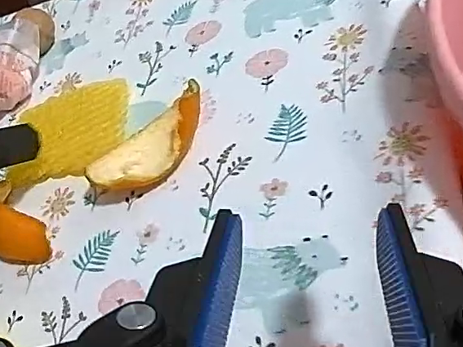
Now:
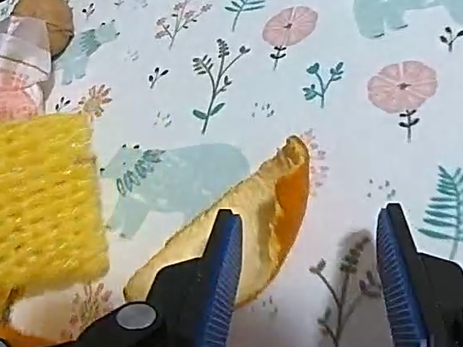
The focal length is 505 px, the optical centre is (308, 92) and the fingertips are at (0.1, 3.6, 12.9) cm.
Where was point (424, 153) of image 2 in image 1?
[274, 97]
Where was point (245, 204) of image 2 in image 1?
[164, 127]
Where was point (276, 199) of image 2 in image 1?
[179, 114]
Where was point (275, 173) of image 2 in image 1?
[180, 100]
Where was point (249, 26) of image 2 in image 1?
[177, 33]
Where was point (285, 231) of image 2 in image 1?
[184, 135]
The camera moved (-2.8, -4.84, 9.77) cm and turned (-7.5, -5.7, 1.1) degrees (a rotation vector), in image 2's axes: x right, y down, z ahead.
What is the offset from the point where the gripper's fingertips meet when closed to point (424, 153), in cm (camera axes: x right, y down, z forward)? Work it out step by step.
Same point in image 1: (274, 97)
Lens distortion: small
With the camera's turn undone = (274, 97) rotated by (7.5, 5.7, -1.1) degrees = (324, 31)
Parallax in y = 31 - 153 = -122 px
Pixels from centre = 31 - 92 = -61 px
Depth = (focal length * move down - pixels from centre * move ahead) / parallax = (505 * (-4.84) - (-61) * 9.77) / (-122) = (-2444.2 - (-595.97)) / (-122) = -1848.23 / (-122) = 15.1 cm
Right of the camera = (x - centre x) * depth / focal length = (424 - 308) * 15.1 / 505 = 3.5 cm
Down from the camera = (y - centre y) * depth / focal length = (153 - 92) * 15.1 / 505 = 1.8 cm
Offset = (right, down, depth) - fingertips = (3.5, 1.8, 15.1) - (0.1, 3.6, 12.9) = (3.4, -1.8, 2.2) cm
Is that point where the fingertips would close? no
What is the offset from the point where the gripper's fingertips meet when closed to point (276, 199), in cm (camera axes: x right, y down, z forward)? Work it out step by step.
Same point in image 1: (179, 114)
Lens distortion: small
With the camera's turn undone = (179, 114) rotated by (7.5, 5.7, -1.1) degrees = (231, 50)
Parallax in y = 50 - 199 = -149 px
Pixels from centre = 50 - 92 = -42 px
Depth = (focal length * move down - pixels from centre * move ahead) / parallax = (505 * (-4.84) - (-42) * 9.77) / (-149) = (-2444.2 - (-410.34)) / (-149) = -2033.86 / (-149) = 13.7 cm
Right of the camera = (x - centre x) * depth / focal length = (276 - 308) * 13.7 / 505 = -0.9 cm
Down from the camera = (y - centre y) * depth / focal length = (199 - 92) * 13.7 / 505 = 2.9 cm
Offset = (right, down, depth) - fingertips = (-0.9, 2.9, 13.7) - (0.1, 3.6, 12.9) = (-1.0, -0.7, 0.8) cm
Is that point where the fingertips would close? maybe
